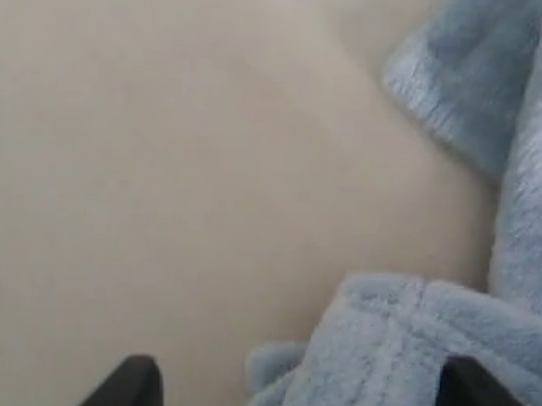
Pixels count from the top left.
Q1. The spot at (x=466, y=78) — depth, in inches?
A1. About 10.3 in from the camera.

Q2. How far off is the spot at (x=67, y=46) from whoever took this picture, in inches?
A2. Roughly 10.4 in.

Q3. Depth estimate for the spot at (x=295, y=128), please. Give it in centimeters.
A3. 26.1 cm from the camera.

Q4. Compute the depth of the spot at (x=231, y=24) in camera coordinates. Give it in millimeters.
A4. Around 268 mm.

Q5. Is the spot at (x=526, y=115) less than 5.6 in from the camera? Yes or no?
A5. No.

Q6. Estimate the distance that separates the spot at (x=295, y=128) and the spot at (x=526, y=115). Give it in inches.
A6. Estimated: 2.9 in.

